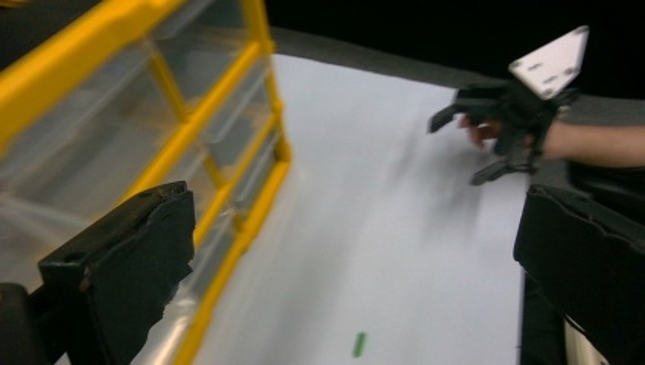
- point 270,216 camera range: 45.6cm
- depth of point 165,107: 24.0cm
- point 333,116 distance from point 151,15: 39.0cm
